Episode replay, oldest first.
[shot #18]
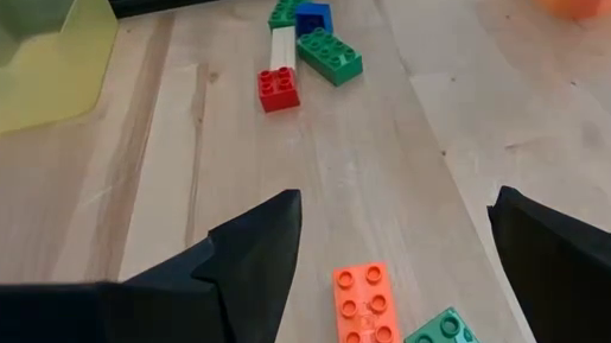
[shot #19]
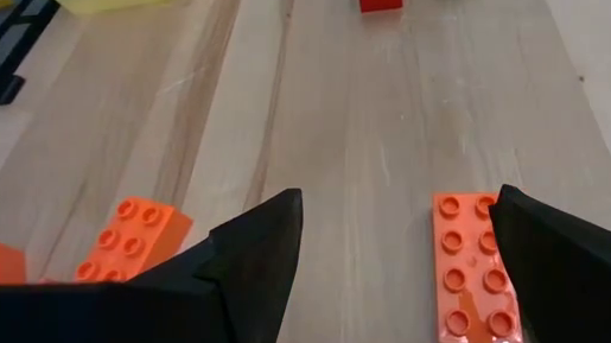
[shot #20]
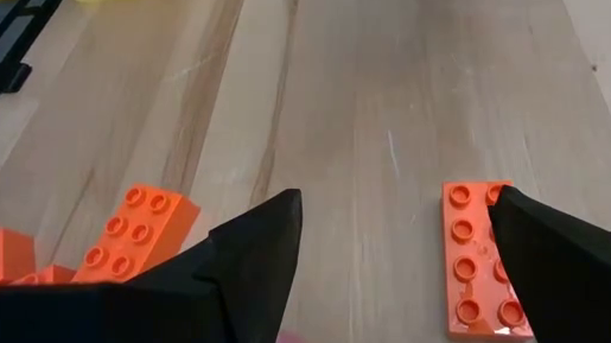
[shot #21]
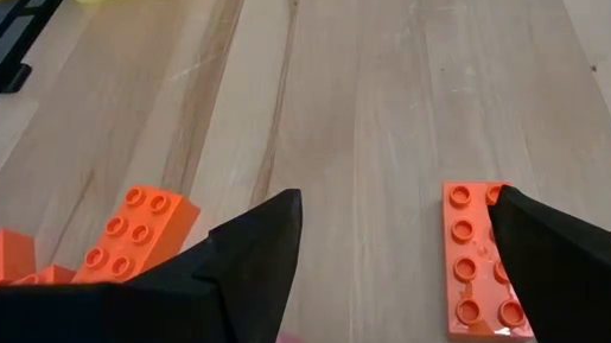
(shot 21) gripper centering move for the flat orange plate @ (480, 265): Right: 37 mm / down: 48 mm.
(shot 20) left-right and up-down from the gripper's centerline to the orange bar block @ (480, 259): Right: 38 mm / down: 46 mm.
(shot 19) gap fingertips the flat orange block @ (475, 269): 70 mm.
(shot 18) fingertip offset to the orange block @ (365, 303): Left: 10 mm / down: 101 mm / forward: 66 mm.
